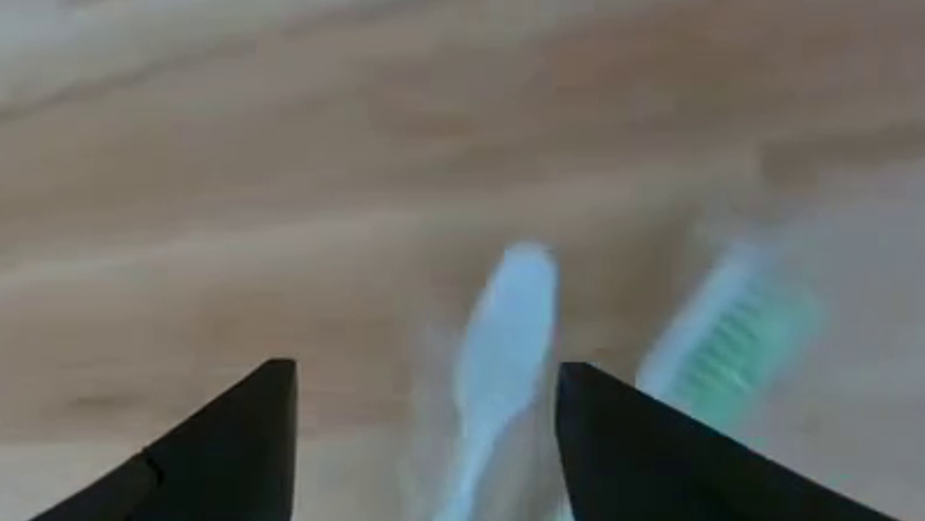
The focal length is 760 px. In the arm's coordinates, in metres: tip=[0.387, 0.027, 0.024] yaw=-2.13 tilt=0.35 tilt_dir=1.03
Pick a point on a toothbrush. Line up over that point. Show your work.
Toothbrush: pixel (508, 332)
Spot straight below the gripper: (476, 300)
Error right in the picture ≈ 0.007 m
Error up in the picture ≈ -0.005 m
Picture right, in the arm's axes = (cos(yaw), sin(yaw)) = (cos(-2.13), sin(-2.13)) = (-0.531, -0.848)
Picture up, in the arm's axes = (-sin(yaw), cos(yaw)) = (0.848, -0.531)
Move = error right · picture right + error up · picture up = 0.007 · (-0.531, -0.848) + (-0.005) · (0.848, -0.531) = (-0.008, -0.003) m
New position = tip + move = (0.387, 0.027) + (-0.008, -0.003) = (0.379, 0.024) m
Length of the move = √((-0.008)² + (-0.003)²) = 0.009 m
Lined up before moving (within 0.02 m)? 0.009 < 0.02, so yes
